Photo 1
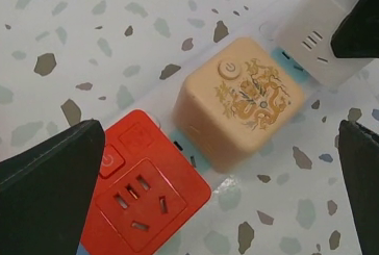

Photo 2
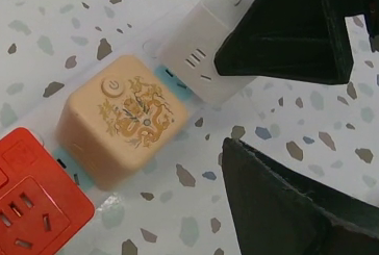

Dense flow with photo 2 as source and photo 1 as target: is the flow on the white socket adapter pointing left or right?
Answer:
right
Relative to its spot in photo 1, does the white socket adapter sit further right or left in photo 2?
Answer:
left
